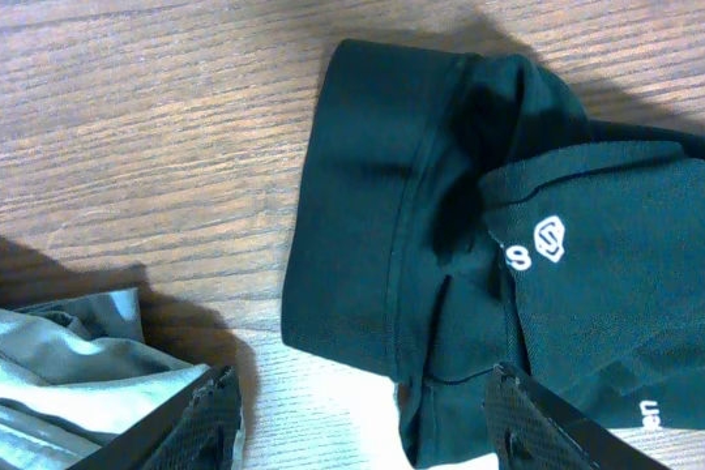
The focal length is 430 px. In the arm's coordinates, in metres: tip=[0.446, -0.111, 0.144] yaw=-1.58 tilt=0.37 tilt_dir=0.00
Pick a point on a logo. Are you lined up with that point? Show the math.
Logo: at (550, 230)
Spot straight below the gripper: (362, 277)
Error right in the picture ≈ 0.080 m
Error up in the picture ≈ 0.029 m
Picture right, in the arm's axes = (cos(yaw), sin(yaw)) = (cos(-1.58), sin(-1.58)) = (-0.009, -1.000)
Picture up, in the arm's axes = (-sin(yaw), cos(yaw)) = (1.000, -0.009)
Move = error right × picture right + error up × picture up = 0.080 × (-0.009, -1.000) + 0.029 × (1.000, -0.009) = (0.028, -0.080) m
Target = tip + move = (0.446, -0.111) + (0.028, -0.080) = (0.474, -0.191) m
Distance to move = √(0.028² + (-0.080)²) = 0.085 m
Lined up (within 0.02 m)? 0.085 ≥ 0.02, so no
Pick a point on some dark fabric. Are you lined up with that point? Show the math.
Dark fabric: at (462, 158)
Spot straight below the gripper: (362, 277)
Error right in the picture ≈ 0.051 m
Error up in the picture ≈ 0.063 m
Picture right, in the arm's axes = (cos(yaw), sin(yaw)) = (cos(-1.58), sin(-1.58)) = (-0.009, -1.000)
Picture up, in the arm's axes = (-sin(yaw), cos(yaw)) = (1.000, -0.009)
Move = error right × picture right + error up × picture up = 0.051 × (-0.009, -1.000) + 0.063 × (1.000, -0.009) = (0.063, -0.052) m
Target = tip + move = (0.446, -0.111) + (0.063, -0.052) = (0.509, -0.163) m
Distance to move = √(0.063² + (-0.052)²) = 0.082 m
Lined up (within 0.02 m)? 0.082 ≥ 0.02, so no
